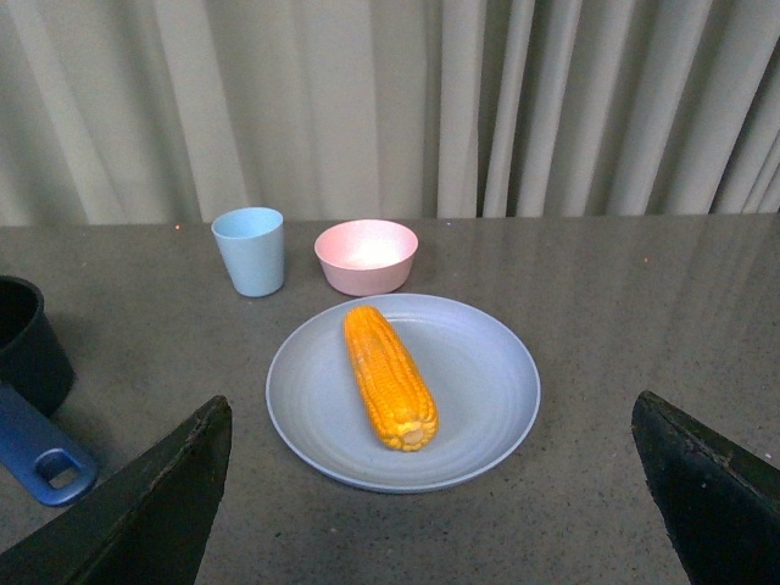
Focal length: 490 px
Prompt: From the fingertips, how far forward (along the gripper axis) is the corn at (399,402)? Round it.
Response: 19 centimetres

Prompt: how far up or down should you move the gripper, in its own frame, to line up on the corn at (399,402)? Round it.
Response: 17 centimetres down

